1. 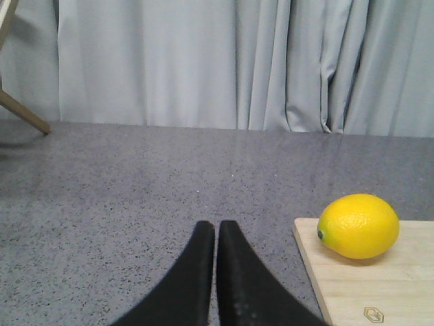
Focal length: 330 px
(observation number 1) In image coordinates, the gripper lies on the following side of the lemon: left.
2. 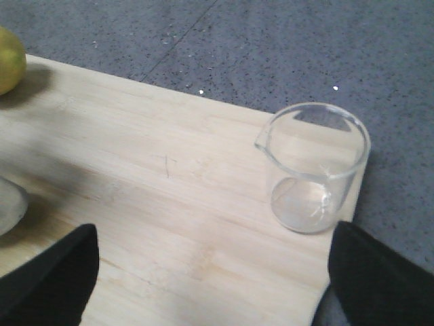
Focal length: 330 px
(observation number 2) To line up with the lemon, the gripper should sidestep left.
